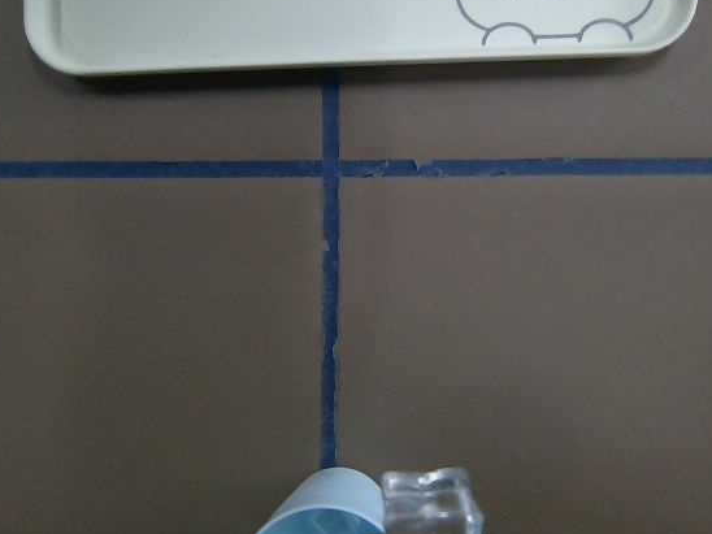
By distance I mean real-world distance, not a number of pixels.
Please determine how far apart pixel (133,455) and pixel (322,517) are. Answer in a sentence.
Pixel (133,455) and pixel (322,517) sit about 11.6 cm from each other.
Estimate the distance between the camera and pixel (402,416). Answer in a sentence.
The z-distance from the camera to pixel (402,416) is 34.3 cm.
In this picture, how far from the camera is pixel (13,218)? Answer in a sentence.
Judging by eye, pixel (13,218) is 35.8 cm from the camera.
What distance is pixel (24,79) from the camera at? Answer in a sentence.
Pixel (24,79) lies at roughly 35.7 cm from the camera.
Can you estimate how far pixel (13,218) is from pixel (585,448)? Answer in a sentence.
Taking depth into account, pixel (585,448) and pixel (13,218) are 35.6 cm apart.
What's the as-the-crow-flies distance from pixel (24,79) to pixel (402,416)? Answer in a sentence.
The vector from pixel (24,79) to pixel (402,416) has a length of 29.7 cm.
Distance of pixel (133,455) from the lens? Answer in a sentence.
Pixel (133,455) lies at roughly 35.4 cm from the camera.
